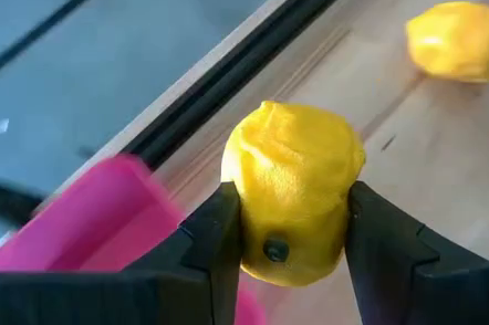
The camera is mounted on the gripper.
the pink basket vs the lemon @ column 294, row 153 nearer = lemon
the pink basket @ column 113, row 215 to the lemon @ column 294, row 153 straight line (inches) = 7
